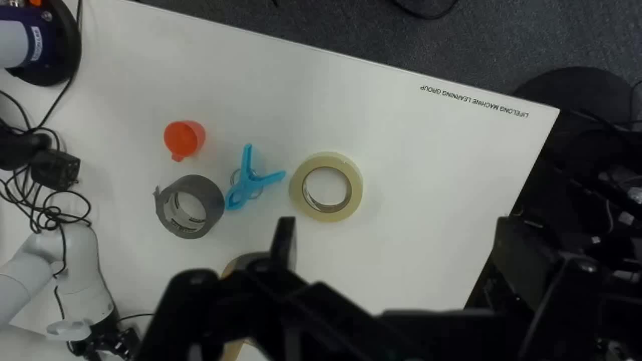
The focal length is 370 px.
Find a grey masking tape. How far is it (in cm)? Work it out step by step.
Location: (190, 227)
Edges: (159, 218), (222, 195)
Apparent span = √((222 - 159)² + (218 - 195)²) = 67 px
Actual span ≈ 11.4 cm
Distance from the camera = focal length · actual span / apparent span = 370 · 11.4 / 67 = 63.0 cm
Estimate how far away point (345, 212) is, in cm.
61.8
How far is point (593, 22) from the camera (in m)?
1.168
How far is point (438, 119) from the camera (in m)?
0.560
